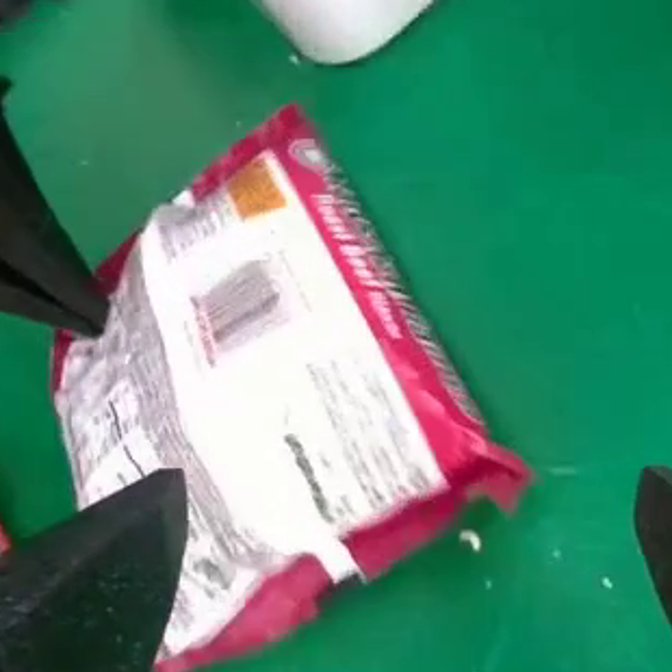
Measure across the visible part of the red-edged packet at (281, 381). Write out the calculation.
Physical size ≈ 10.5 cm
Opposite edges: (84, 506), (412, 299)
Apparent size = √((412 − 84)² + (506 − 299)²) = 388 px
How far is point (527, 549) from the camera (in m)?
0.167
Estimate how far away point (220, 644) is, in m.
0.176
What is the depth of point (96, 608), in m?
0.077
